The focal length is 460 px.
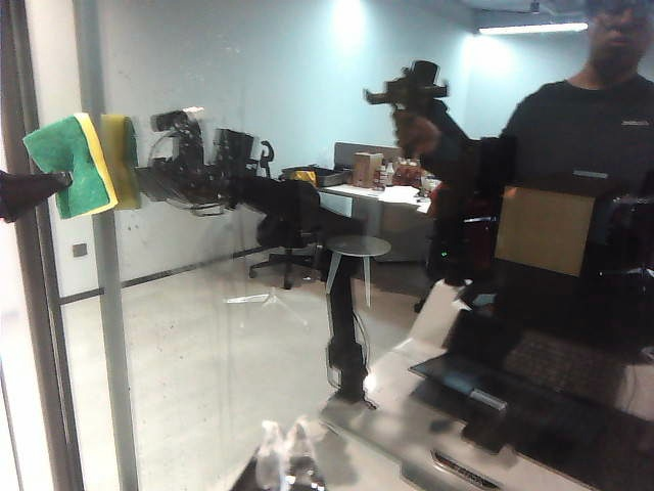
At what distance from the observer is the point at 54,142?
51.6cm

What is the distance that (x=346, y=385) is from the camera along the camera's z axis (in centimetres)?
110.8

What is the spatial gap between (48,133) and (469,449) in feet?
3.093

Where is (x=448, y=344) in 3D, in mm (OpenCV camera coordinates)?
(328, 285, 1327)

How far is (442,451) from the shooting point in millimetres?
976

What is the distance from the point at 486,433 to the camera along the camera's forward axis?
1.031 metres

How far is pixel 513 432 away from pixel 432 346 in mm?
355

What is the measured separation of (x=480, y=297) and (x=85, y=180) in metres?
1.178

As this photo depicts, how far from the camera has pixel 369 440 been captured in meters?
1.008

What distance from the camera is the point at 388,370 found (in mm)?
1253

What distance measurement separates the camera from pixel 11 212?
1.567 feet

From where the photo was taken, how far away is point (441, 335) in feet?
4.465

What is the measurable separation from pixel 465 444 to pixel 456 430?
4.4 cm

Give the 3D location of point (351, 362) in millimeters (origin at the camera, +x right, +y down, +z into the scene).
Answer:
(42, 277, 1086)

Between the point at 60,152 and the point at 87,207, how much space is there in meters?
0.065

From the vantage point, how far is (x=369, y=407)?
1.106m

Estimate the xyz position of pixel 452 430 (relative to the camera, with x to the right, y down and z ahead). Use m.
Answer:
(0.265, 0.413, 1.038)

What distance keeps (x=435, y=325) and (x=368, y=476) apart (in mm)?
563
